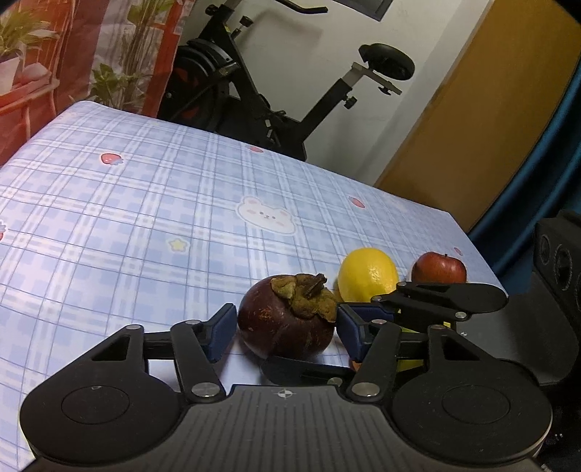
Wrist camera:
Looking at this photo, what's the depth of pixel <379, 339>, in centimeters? Roughly 8.9 cm.
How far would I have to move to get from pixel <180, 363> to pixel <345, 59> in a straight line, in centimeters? Roughly 131.5 cm in a straight line.
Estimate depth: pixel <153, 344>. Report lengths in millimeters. 84 mm.
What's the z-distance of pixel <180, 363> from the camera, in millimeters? It's roughly 67 mm from the lens.
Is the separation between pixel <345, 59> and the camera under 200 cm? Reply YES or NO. YES
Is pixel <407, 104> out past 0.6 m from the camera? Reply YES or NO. YES
